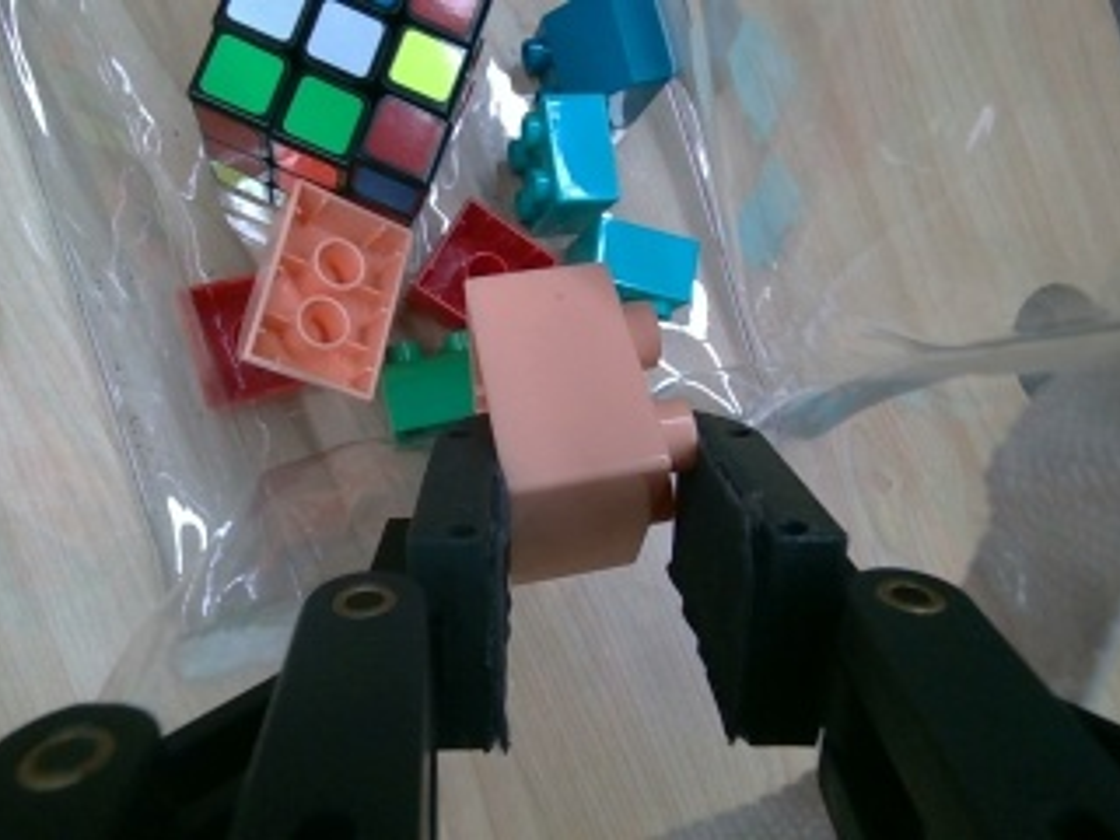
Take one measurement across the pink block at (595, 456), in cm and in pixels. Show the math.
Real size ≈ 4.3 cm
Edge pixels: (562, 266), (614, 566)
Size in pixels = sqrt((614 - 562)^2 + (566 - 266)^2) = 304 px
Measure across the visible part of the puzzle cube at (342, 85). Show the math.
Real size ≈ 5.6 cm
Edge pixels: (205, 54), (457, 112)
Size in pixels = sqrt((457 - 205)^2 + (112 - 54)^2) = 259 px
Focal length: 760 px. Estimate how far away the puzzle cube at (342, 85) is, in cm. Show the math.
Depth = focal length * real size / size in pixels = 760 * 5.6 / 259 = 16.4 cm
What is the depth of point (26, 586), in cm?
20.0
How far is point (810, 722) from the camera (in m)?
0.08
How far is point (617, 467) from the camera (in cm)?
9.1
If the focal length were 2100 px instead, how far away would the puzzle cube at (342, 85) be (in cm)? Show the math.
Depth = focal length * real size / size in pixels = 2100 * 5.6 / 259 = 45.4 cm
